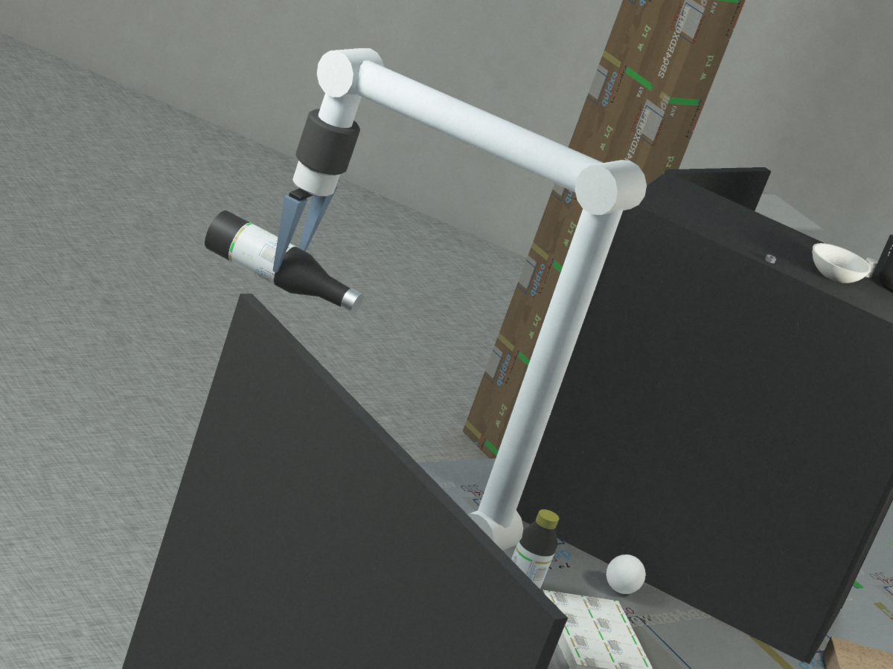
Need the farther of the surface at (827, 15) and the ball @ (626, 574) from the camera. The surface at (827, 15).
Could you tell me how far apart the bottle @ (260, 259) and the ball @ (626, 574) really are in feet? Approximately 2.3 ft.
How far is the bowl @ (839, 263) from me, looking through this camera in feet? Approximately 10.4 ft.
